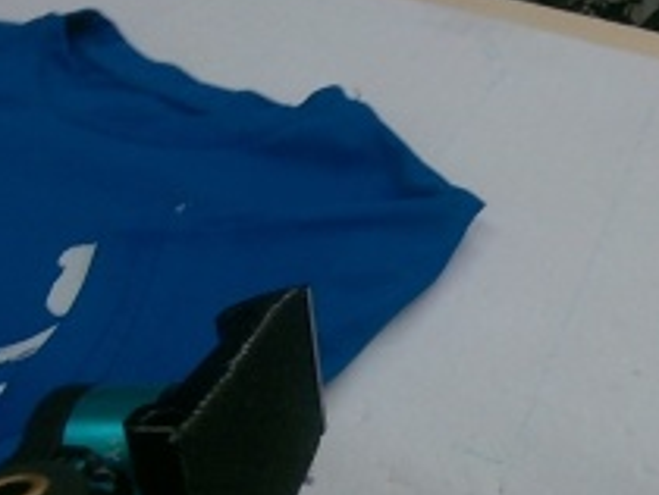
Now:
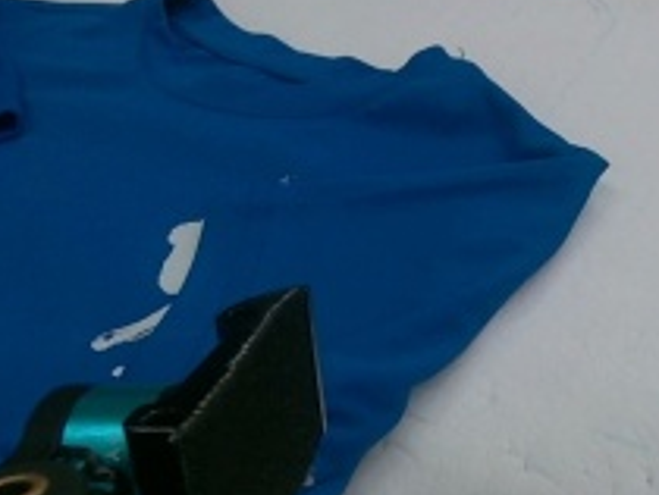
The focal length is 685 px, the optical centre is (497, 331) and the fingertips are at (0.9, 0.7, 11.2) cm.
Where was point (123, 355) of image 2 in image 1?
[6, 373]
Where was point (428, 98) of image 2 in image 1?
[323, 135]
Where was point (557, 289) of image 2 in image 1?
[430, 318]
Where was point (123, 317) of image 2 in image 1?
[8, 337]
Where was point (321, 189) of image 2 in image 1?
[215, 218]
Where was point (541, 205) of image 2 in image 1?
[421, 240]
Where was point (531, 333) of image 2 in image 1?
[404, 358]
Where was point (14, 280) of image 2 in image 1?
out of view
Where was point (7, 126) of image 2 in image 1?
out of view
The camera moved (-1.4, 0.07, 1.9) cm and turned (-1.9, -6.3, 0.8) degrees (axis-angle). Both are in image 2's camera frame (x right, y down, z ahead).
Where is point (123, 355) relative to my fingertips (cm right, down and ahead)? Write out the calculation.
In image 1: (6, 373)
Lens distortion: small, but the point shifts too little to triangulate reliably
Estimated depth ≈ 17.4 cm
Right of the camera = (x − centre x) × depth ÷ focal length = (123 − 497) × 17.4 ÷ 685 = -9.5 cm
Down from the camera = (y − centre y) × depth ÷ focal length = (355 − 331) × 17.4 ÷ 685 = 0.6 cm
From the fingertips = (right, down, depth) − fingertips = (-9.5, 0.6, 17.4) − (0.9, 0.7, 11.2) = (-10.4, -0.1, 6.2) cm
Between the fingers? no
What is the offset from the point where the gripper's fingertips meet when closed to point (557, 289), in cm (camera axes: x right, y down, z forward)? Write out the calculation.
In image 1: (430, 318)
Lens distortion: small
With the camera's turn undone = (430, 318) rotated by (1.9, 6.3, -0.8) degrees = (505, 296)
Disparity in x = 505 − 557 = -52 px
Pixels from centre = 505 − 497 = 8 px
Depth = (focal length × move right − pixels from centre × move ahead) ÷ disparity = (685 × (-1.4) − 8 × 1.9) ÷ (-52) = (-959 − 15.2) ÷ (-52) = -974.2 ÷ (-52) = 18.7 cm
Right of the camera = (x − centre x) × depth ÷ focal length = (557 − 497) × 18.7 ÷ 685 = 1.6 cm
Down from the camera = (y − centre y) × depth ÷ focal length = (289 − 331) × 18.7 ÷ 685 = -1.1 cm
From the fingertips = (right, down, depth) − fingertips = (1.6, -1.1, 18.7) − (0.9, 0.7, 11.2) = (0.7, -1.8, 7.5) cm
Between the fingers? no
